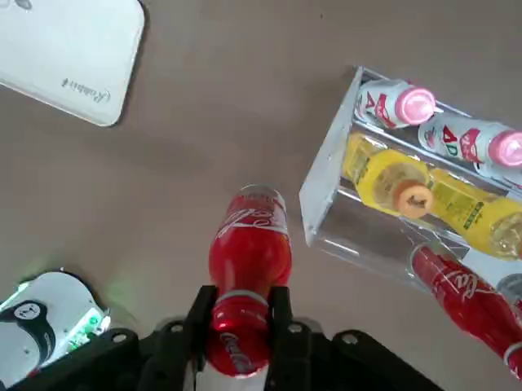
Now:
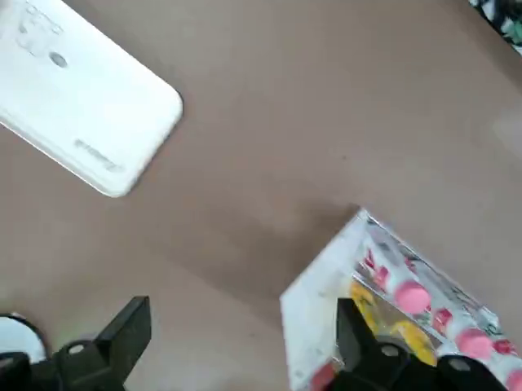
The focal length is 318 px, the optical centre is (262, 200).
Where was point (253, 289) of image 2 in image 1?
[268, 191]
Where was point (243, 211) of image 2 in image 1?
[234, 107]
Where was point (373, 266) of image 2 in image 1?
[372, 104]
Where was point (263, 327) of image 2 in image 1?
[290, 231]
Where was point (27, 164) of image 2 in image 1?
[28, 118]
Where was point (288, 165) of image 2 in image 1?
[265, 43]
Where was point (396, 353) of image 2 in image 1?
on the gripper
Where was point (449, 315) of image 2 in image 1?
[477, 132]
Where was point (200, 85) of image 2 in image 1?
out of view
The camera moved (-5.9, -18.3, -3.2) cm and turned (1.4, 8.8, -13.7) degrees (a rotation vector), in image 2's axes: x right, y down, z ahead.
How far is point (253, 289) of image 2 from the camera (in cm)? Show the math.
Match in image 1: (268, 191)
Lens distortion: small
With the camera's turn undone = (268, 191) rotated by (-1.4, -8.8, 13.7) degrees = (220, 195)
Parallax in y = 195 - 289 = -94 px
Pixels from centre = 195 - 200 = -5 px
Depth = (focal length * move down - pixels from centre * move ahead) / parallax = (318 * (-18.3) - (-5) * (-3.2)) / (-94) = (-5819.4 - 16) / (-94) = -5835.4 / (-94) = 62.1 cm
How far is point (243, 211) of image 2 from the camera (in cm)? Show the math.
Match in image 1: (234, 107)
Lens distortion: small
With the camera's turn undone = (234, 107) rotated by (-1.4, -8.8, 13.7) degrees = (207, 104)
Parallax in y = 104 - 211 = -107 px
Pixels from centre = 104 - 200 = -96 px
Depth = (focal length * move down - pixels from centre * move ahead) / parallax = (318 * (-18.3) - (-96) * (-3.2)) / (-107) = (-5819.4 - 307.2) / (-107) = -6126.6 / (-107) = 57.3 cm
